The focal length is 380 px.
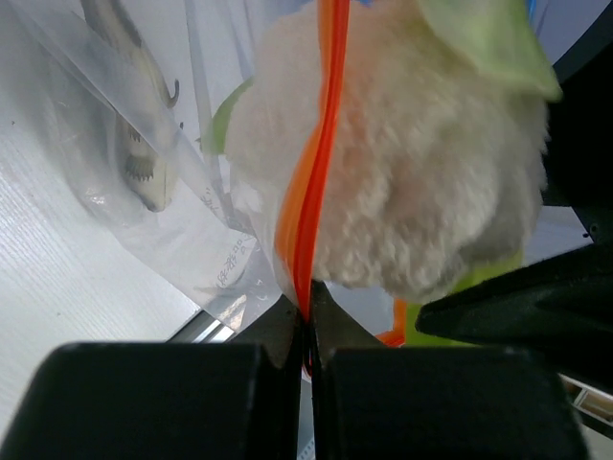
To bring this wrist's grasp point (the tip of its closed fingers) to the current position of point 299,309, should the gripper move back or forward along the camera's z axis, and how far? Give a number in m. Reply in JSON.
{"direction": "back", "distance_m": 0.045}

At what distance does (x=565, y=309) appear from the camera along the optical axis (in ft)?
0.333

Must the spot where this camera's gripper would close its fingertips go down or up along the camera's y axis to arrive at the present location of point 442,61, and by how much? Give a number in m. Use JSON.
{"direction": "up", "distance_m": 0.071}

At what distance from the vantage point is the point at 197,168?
343mm

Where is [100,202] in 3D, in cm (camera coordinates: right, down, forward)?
(-15.9, -1.8, 28.4)

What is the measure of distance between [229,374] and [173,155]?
31.3cm

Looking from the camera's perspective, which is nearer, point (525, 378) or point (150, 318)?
point (525, 378)

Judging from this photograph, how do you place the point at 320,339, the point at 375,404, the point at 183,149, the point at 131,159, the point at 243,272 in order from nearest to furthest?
1. the point at 375,404
2. the point at 320,339
3. the point at 131,159
4. the point at 183,149
5. the point at 243,272

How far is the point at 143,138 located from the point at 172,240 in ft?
0.330

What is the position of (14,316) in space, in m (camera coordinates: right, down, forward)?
(-0.209, 0.064, 0.263)

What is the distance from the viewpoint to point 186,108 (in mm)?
319

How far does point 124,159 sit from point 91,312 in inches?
5.13

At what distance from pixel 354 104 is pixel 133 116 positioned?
0.216m

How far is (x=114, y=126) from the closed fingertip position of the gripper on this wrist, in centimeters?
20.7

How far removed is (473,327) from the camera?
0.380ft

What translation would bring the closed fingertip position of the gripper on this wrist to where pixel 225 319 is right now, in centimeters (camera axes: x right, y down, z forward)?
(-9.5, 9.0, 28.6)

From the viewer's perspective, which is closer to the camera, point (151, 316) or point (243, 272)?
point (151, 316)

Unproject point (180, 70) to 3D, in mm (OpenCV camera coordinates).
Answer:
(-105, -128, 305)

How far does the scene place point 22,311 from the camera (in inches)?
10.48

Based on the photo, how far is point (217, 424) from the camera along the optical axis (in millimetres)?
30

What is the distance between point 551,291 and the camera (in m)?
0.101

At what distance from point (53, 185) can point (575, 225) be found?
0.783 meters

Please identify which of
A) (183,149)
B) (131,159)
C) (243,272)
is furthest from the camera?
(243,272)

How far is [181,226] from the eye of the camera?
0.351 m

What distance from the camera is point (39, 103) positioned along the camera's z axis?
0.235 meters

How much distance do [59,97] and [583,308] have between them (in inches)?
11.61

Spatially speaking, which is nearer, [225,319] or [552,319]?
[552,319]
